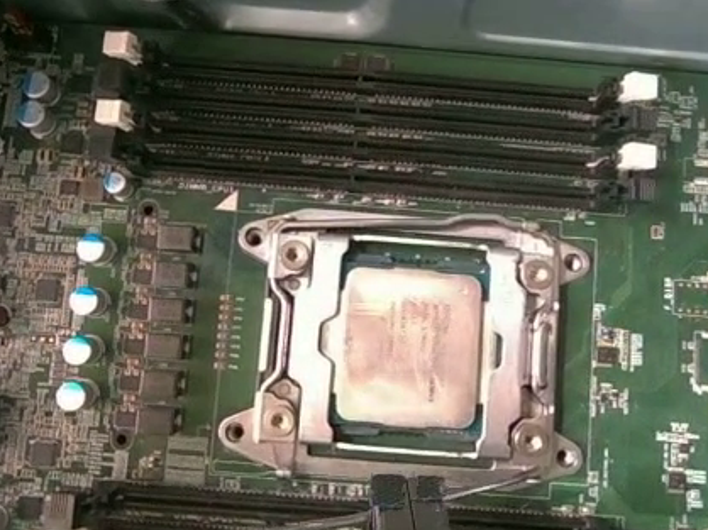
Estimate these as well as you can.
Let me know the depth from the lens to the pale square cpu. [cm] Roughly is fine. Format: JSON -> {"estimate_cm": 19}
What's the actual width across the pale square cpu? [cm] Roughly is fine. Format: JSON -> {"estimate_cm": 4}
